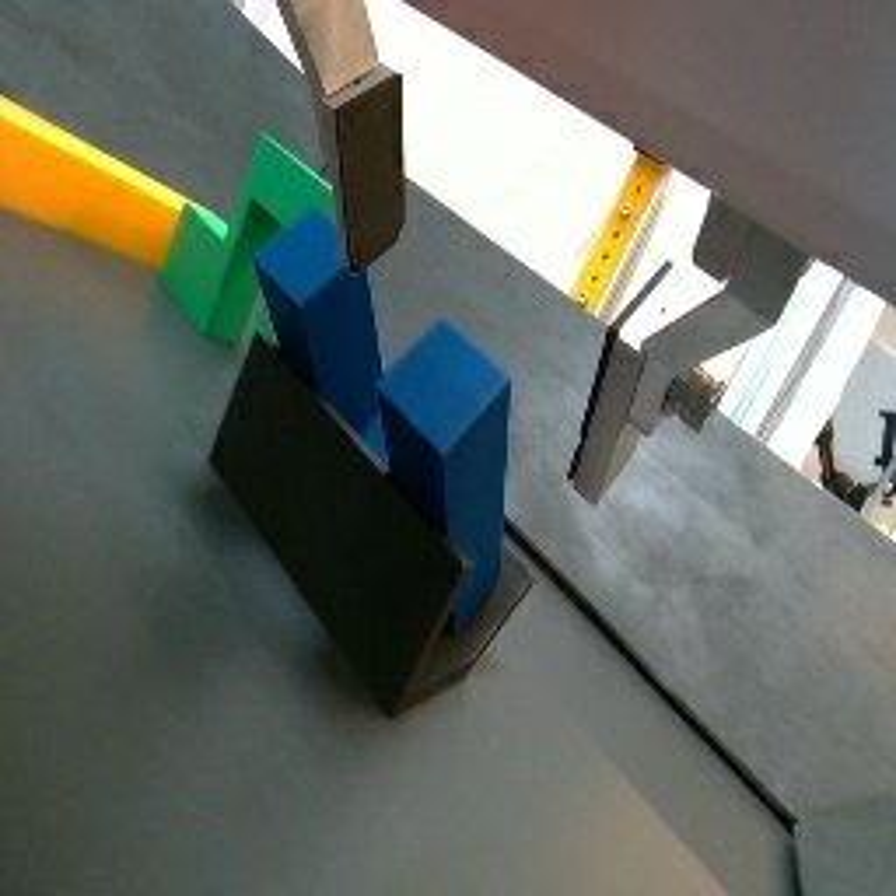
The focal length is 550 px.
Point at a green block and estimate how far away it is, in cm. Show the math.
Location: (211, 271)
Endpoints: (184, 309), (299, 159)
Size in the image = √((299 − 184)² + (309 − 159)²) = 189 px
Physical size ≈ 11.0 cm
Depth = focal length × physical size / size in the image = 550 × 11.0 / 189 = 32.0 cm
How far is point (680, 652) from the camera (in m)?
0.36
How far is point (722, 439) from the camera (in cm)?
45.1
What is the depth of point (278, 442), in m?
0.21
